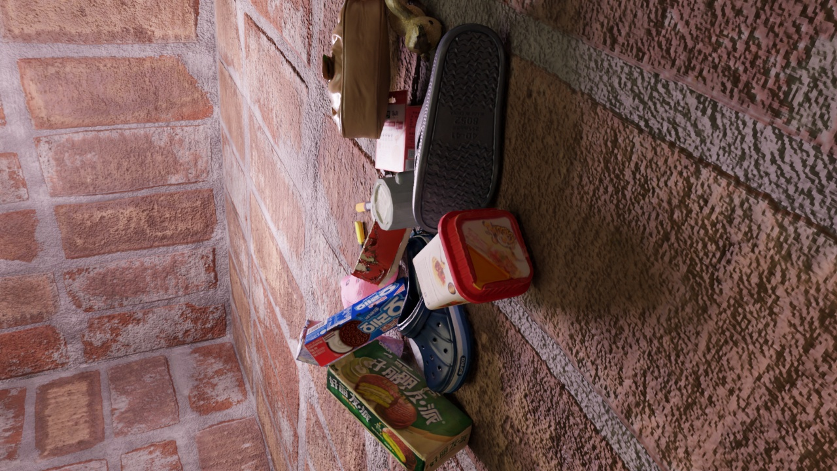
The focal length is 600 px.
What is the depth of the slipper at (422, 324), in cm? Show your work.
Edges: (406, 248), (465, 380)
True size across the view ≈ 22.5 cm
Apparent size = √((465 - 406)² + (380 - 248)²) = 145 px
Depth = focal length · true size / apparent size = 600 · 22.5 / 145 = 93.1 cm
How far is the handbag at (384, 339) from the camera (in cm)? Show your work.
Edges: (298, 336), (400, 355)
True size across the view ≈ 20.0 cm
Apparent size = √((400 - 298)² + (355 - 336)²) = 104 px
Depth = focal length · true size / apparent size = 600 · 20.0 / 104 = 115.4 cm
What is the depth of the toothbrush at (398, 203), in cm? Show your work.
Edges: (395, 173), (399, 229)
True size across the view ≈ 9.6 cm
Apparent size = √((399 - 395)² + (229 - 173)²) = 56 px
Depth = focal length · true size / apparent size = 600 · 9.6 / 56 = 102.9 cm
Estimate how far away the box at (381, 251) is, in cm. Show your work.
Edges: (403, 228), (380, 287)
True size across the view ≈ 10.9 cm
Apparent size = √((403 - 380)² + (287 - 228)²) = 63 px
Depth = focal length · true size / apparent size = 600 · 10.9 / 63 = 103.8 cm
